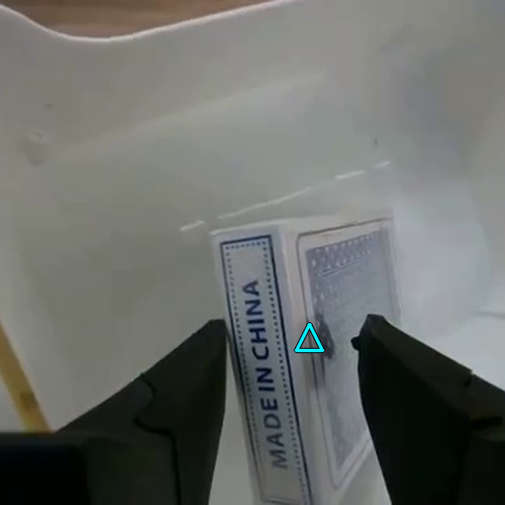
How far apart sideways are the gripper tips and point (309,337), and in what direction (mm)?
3 millimetres right.
